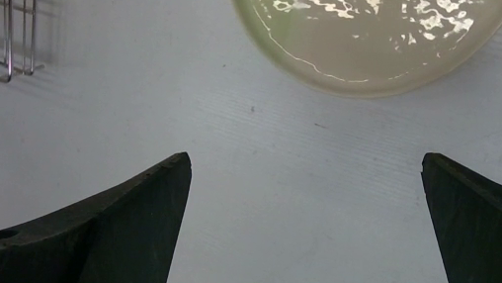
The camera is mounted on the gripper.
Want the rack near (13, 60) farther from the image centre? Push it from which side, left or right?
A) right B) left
A) right
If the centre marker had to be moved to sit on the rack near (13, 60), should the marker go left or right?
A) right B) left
B) left
